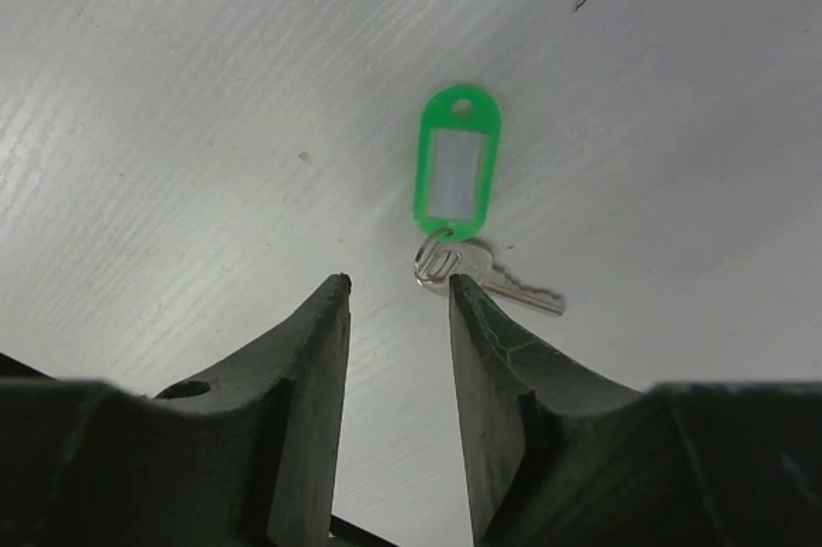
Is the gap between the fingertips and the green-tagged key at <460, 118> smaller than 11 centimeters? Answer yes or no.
yes

